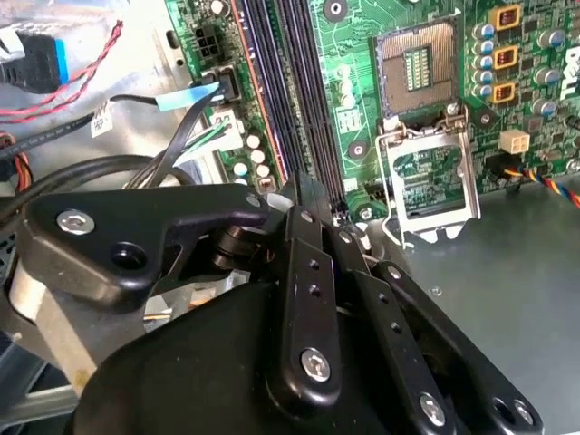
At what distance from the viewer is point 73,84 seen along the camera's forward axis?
198 mm

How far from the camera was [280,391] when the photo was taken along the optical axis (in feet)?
0.20

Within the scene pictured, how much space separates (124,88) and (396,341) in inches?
7.76

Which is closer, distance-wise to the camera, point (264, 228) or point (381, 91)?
point (264, 228)

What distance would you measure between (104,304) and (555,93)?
24.7 centimetres

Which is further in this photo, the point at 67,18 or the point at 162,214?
the point at 67,18

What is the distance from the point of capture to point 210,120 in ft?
0.58

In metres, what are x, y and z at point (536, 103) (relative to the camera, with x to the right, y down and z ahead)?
(0.142, -0.065, 0.203)

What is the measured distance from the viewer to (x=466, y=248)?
213 millimetres

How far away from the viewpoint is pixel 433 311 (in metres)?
0.11

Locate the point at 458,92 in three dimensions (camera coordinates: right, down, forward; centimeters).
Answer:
(9.5, -6.9, 19.9)

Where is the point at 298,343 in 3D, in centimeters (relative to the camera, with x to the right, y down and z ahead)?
(0.2, 2.4, 6.7)

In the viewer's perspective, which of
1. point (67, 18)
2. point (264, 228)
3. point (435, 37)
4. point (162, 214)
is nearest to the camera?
point (162, 214)

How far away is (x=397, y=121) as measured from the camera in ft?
0.67

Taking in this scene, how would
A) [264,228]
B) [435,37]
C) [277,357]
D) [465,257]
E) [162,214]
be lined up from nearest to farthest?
[277,357] < [162,214] < [264,228] < [435,37] < [465,257]

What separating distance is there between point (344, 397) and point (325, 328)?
1.3 cm

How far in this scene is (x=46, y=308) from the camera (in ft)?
0.22

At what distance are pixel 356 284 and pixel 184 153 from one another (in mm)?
101

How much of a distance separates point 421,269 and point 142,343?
18.1 centimetres

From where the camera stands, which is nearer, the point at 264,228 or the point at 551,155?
the point at 264,228

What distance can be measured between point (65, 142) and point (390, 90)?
19.2cm

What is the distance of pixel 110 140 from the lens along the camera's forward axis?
21.7 cm

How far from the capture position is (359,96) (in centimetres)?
19.9
